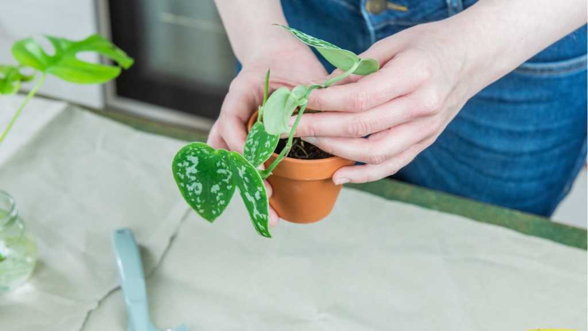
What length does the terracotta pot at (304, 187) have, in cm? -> 8.6
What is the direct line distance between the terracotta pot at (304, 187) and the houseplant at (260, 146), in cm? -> 7.6
